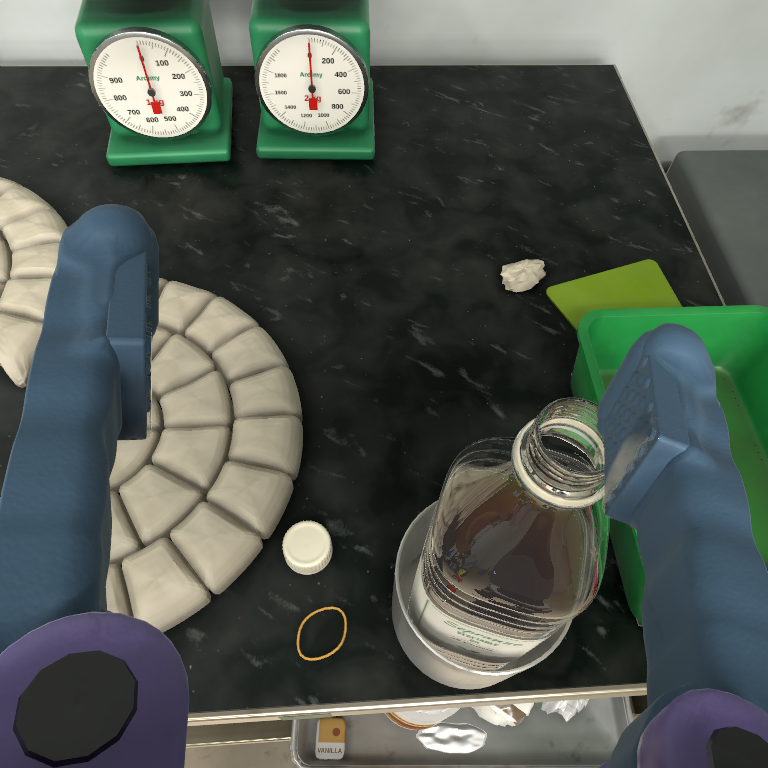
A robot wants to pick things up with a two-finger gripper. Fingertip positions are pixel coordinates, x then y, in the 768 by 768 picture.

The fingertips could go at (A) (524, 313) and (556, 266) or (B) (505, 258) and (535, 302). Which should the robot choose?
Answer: B

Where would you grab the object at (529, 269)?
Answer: [[500, 254], [542, 305]]

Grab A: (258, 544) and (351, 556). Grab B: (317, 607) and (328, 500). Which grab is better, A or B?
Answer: B

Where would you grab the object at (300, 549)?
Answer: [[270, 561], [345, 540]]

